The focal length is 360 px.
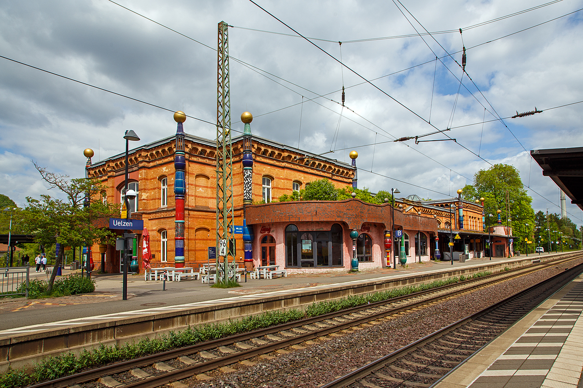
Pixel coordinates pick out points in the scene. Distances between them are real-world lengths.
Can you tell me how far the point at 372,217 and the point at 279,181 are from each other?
350 inches

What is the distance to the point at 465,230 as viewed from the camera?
165 ft

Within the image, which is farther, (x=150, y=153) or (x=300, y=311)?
(x=150, y=153)

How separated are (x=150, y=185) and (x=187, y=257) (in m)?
7.28

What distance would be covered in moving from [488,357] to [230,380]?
15.7 feet

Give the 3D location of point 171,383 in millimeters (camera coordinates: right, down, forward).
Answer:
(-2114, 3349, 6398)

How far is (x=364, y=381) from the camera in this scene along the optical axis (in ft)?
20.4

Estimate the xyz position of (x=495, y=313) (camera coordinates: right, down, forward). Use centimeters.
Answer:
(696, 406, 1235)

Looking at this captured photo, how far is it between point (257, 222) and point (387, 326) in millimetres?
16645

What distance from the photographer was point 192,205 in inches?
1133

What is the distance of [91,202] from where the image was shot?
16.3 meters

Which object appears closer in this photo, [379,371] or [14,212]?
[379,371]

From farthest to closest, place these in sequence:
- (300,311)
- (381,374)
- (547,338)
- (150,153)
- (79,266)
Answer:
(79,266)
(150,153)
(300,311)
(547,338)
(381,374)

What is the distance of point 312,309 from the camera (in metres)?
12.5

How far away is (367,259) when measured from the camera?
2783 cm

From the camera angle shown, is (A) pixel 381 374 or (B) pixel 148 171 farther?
(B) pixel 148 171

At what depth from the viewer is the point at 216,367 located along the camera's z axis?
7094mm

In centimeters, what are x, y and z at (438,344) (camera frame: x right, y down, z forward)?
(348, 355, 855)

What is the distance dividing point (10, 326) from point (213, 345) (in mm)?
4874

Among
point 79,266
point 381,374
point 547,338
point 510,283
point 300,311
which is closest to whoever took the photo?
point 381,374

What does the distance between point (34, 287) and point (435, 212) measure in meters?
49.0

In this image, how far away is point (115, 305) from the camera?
11.9 m

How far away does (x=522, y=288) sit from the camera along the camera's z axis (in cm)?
1939
